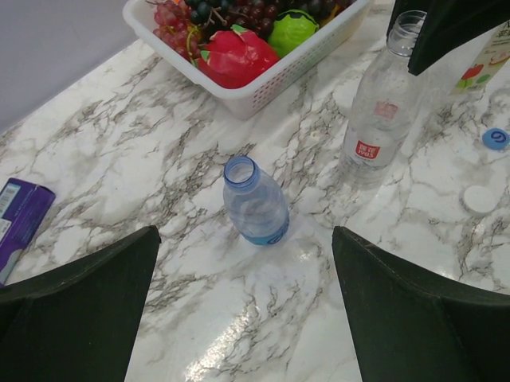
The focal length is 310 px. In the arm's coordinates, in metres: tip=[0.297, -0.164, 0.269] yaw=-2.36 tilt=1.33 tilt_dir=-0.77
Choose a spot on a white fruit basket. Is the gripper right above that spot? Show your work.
White fruit basket: pixel (245, 101)
Where the gripper would land: (270, 302)
Error right in the image ≈ -0.023 m
Error up in the image ≈ 0.244 m
Image right, in the arm's axes = (cos(yaw), sin(yaw)) = (cos(-2.36), sin(-2.36)) = (-0.710, -0.704)
Image up, in the arm's axes = (-sin(yaw), cos(yaw)) = (0.704, -0.710)
Move = error right · image right + error up · image up = -0.023 · (-0.710, -0.704) + 0.244 · (0.704, -0.710) = (0.188, -0.157) m
Target = tip + move = (0.297, -0.164) + (0.188, -0.157) = (0.485, -0.321) m
Distance to move = √(0.188² + (-0.157)²) = 0.245 m
Lined up (within 0.02 m)? 0.245 ≥ 0.02, so no
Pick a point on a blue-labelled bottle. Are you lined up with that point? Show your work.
Blue-labelled bottle: pixel (256, 204)
Where the gripper would land: (270, 302)
Error right in the image ≈ -0.005 m
Error up in the image ≈ 0.071 m
Image right, in the arm's axes = (cos(yaw), sin(yaw)) = (cos(-2.36), sin(-2.36)) = (-0.710, -0.704)
Image up, in the arm's axes = (-sin(yaw), cos(yaw)) = (0.704, -0.710)
Move = error right · image right + error up · image up = -0.005 · (-0.710, -0.704) + 0.071 · (0.704, -0.710) = (0.054, -0.047) m
Target = tip + move = (0.297, -0.164) + (0.054, -0.047) = (0.351, -0.211) m
Distance to move = √(0.054² + (-0.047)²) = 0.072 m
Lined up (within 0.02 m)? 0.072 ≥ 0.02, so no
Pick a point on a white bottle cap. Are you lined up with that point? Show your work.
White bottle cap: pixel (479, 202)
Where the gripper would land: (270, 302)
Error right in the image ≈ 0.270 m
Error up in the image ≈ 0.114 m
Image right, in the arm's axes = (cos(yaw), sin(yaw)) = (cos(-2.36), sin(-2.36)) = (-0.710, -0.704)
Image up, in the arm's axes = (-sin(yaw), cos(yaw)) = (0.704, -0.710)
Move = error right · image right + error up · image up = 0.270 · (-0.710, -0.704) + 0.114 · (0.704, -0.710) = (-0.111, -0.271) m
Target = tip + move = (0.297, -0.164) + (-0.111, -0.271) = (0.186, -0.435) m
Distance to move = √((-0.111)² + (-0.271)²) = 0.293 m
Lined up (within 0.02 m)? 0.293 ≥ 0.02, so no
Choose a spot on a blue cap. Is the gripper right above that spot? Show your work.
Blue cap: pixel (496, 138)
Where the gripper would land: (270, 302)
Error right in the image ≈ 0.320 m
Error up in the image ≈ 0.208 m
Image right, in the arm's axes = (cos(yaw), sin(yaw)) = (cos(-2.36), sin(-2.36)) = (-0.710, -0.704)
Image up, in the arm's axes = (-sin(yaw), cos(yaw)) = (0.704, -0.710)
Move = error right · image right + error up · image up = 0.320 · (-0.710, -0.704) + 0.208 · (0.704, -0.710) = (-0.081, -0.373) m
Target = tip + move = (0.297, -0.164) + (-0.081, -0.373) = (0.216, -0.537) m
Distance to move = √((-0.081)² + (-0.373)²) = 0.382 m
Lined up (within 0.02 m)? 0.382 ≥ 0.02, so no
